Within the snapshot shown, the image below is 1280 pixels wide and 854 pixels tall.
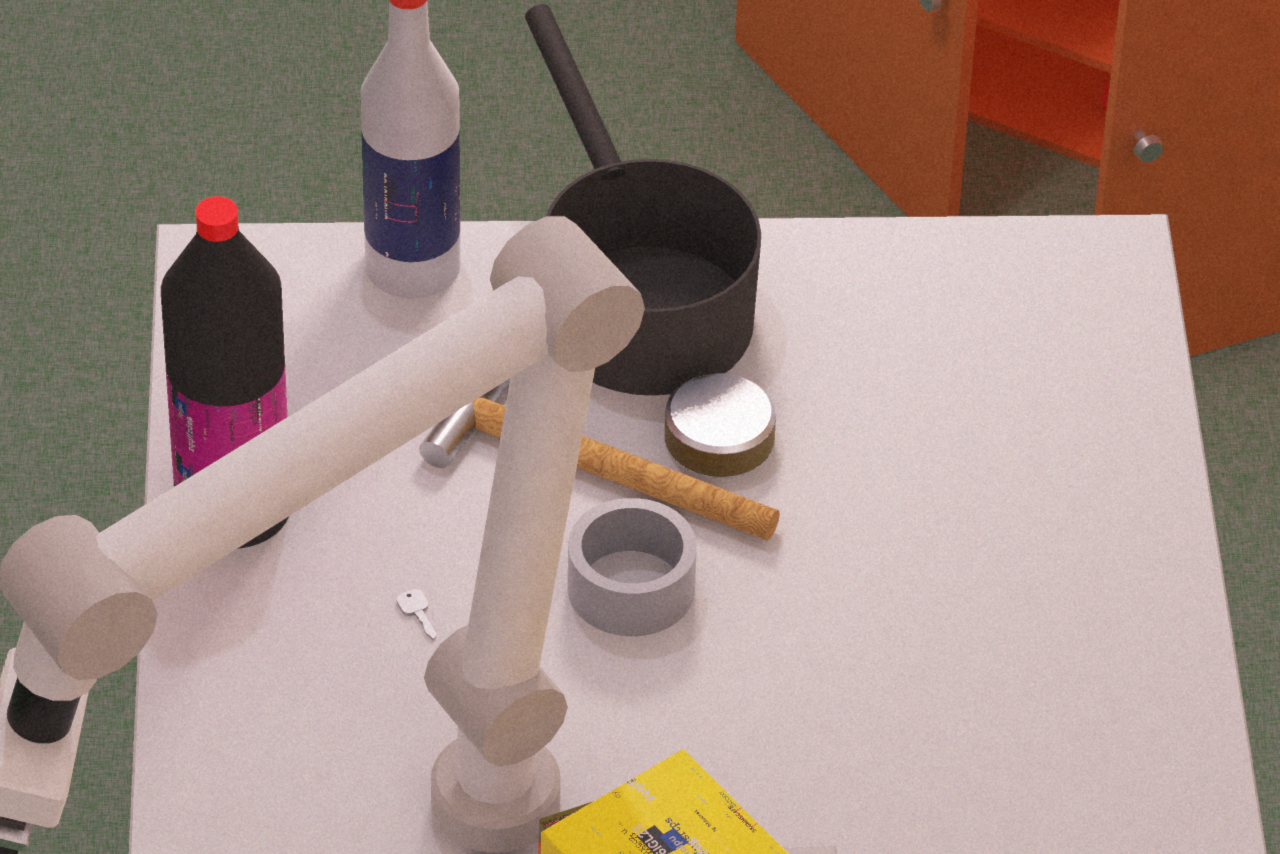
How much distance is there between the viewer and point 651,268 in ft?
13.07

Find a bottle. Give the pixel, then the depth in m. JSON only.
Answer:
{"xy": [221, 345], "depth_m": 3.616}

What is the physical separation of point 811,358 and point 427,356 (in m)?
0.77

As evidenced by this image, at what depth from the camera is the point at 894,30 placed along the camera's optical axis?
495.6cm

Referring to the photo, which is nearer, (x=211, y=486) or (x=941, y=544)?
(x=211, y=486)

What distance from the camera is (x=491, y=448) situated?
385.1cm

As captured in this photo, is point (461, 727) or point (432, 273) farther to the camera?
point (432, 273)

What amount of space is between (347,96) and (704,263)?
50.34 inches

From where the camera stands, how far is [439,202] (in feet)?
12.78

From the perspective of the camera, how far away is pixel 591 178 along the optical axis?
3930mm

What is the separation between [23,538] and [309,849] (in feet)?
1.76

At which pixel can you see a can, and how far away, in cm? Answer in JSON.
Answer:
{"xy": [720, 425], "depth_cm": 382.4}

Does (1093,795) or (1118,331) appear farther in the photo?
(1118,331)

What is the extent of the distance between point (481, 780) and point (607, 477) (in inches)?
13.97

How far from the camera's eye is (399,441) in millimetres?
3203

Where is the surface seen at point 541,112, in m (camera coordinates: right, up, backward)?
(-0.102, 0.326, -5.189)

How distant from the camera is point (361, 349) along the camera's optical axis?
3.92 meters

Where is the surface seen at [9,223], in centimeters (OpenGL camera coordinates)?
(-63.7, 20.6, -505.9)

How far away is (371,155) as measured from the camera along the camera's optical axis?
3.87m
